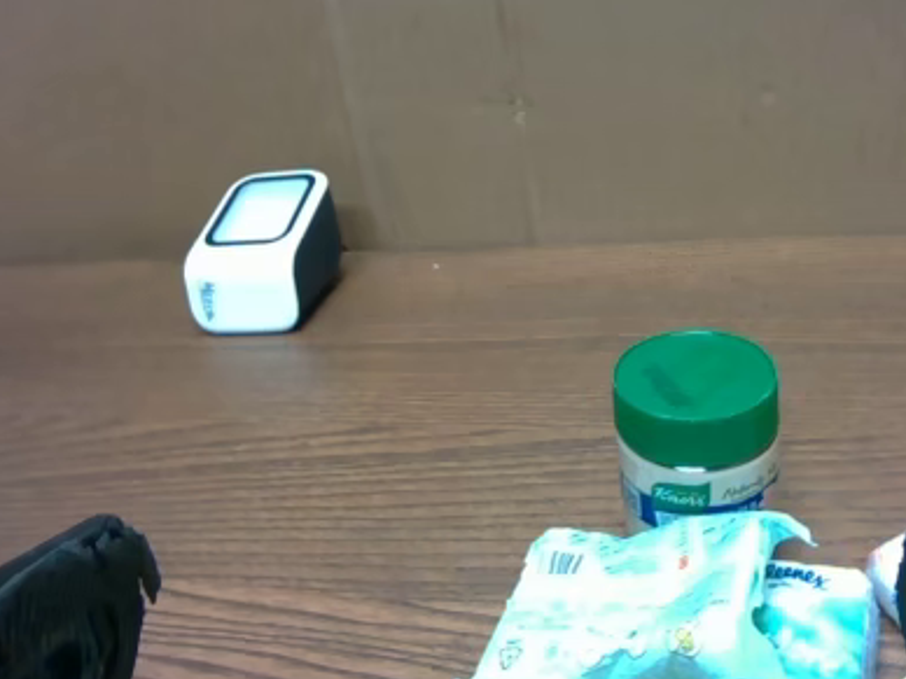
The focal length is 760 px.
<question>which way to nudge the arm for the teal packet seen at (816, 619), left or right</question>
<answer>Right</answer>
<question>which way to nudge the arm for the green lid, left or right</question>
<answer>Right</answer>
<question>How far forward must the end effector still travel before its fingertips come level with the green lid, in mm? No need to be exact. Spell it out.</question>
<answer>One hundred eighty-six millimetres</answer>
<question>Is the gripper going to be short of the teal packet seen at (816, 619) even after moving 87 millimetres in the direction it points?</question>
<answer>Yes</answer>
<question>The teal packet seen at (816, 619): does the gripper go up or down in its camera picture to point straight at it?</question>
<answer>Down</answer>
